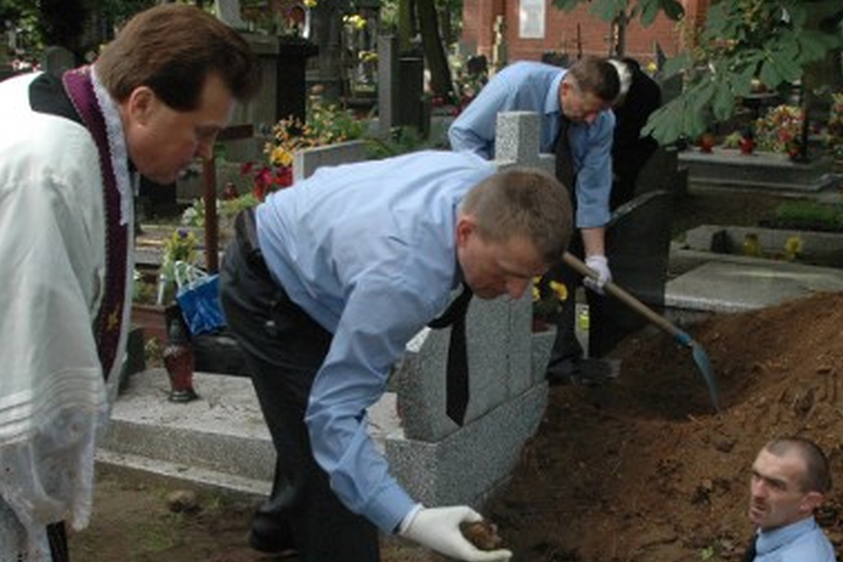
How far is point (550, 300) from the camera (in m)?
5.691
